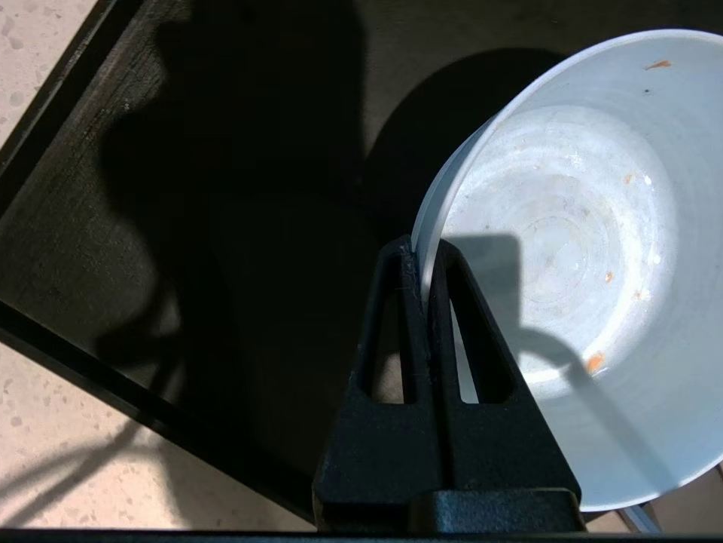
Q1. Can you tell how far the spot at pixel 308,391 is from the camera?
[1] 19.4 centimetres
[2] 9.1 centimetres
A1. [1]

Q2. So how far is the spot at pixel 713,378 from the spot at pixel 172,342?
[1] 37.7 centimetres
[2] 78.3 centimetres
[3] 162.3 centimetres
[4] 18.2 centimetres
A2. [4]

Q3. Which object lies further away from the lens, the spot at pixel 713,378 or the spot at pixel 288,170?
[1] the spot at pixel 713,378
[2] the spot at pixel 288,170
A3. [2]

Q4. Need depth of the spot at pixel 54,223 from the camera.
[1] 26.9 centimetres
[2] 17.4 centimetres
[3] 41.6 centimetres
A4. [2]

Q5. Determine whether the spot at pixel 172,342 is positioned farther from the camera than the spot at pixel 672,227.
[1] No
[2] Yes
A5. [2]

